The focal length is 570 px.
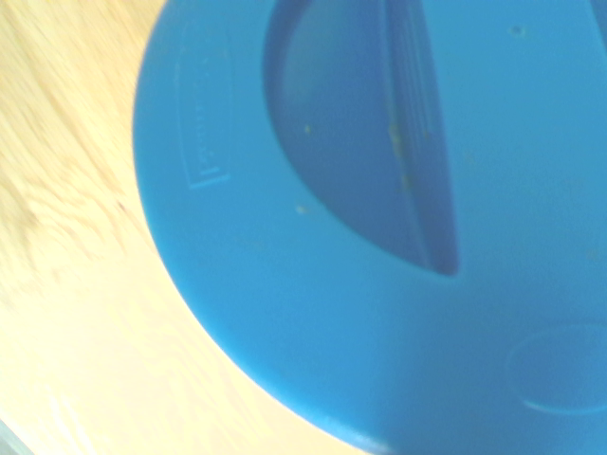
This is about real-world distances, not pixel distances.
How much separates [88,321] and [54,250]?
0.053 metres

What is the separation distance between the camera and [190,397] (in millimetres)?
405

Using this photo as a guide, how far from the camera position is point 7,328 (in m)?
0.361

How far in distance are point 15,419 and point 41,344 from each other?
0.210ft

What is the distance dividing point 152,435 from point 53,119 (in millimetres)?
233

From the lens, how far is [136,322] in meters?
0.374

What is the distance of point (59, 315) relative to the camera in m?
0.363

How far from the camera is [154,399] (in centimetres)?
40.2

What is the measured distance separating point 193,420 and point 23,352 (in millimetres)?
124

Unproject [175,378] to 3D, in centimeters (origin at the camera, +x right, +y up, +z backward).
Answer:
(-8.8, -10.8, -39.7)

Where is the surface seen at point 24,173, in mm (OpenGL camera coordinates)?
(-157, 27, -325)

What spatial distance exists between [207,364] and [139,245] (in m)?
0.100

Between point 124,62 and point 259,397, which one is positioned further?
point 259,397

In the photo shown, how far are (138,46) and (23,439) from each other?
11.02 inches

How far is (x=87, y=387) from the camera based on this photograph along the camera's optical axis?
0.388 meters

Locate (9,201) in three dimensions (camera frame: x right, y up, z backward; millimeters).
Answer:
(-168, 12, -330)

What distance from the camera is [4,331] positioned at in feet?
1.184

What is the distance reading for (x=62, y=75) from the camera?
1.001ft

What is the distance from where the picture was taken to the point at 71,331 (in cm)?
36.9
